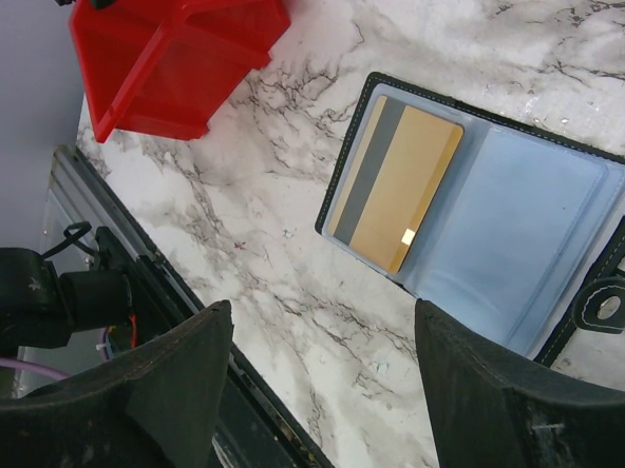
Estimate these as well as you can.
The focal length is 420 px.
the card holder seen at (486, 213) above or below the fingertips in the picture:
Above.
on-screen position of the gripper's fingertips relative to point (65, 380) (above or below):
Above.
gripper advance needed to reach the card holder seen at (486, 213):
6.2 cm.
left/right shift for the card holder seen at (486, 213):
Right by 7.7 cm.
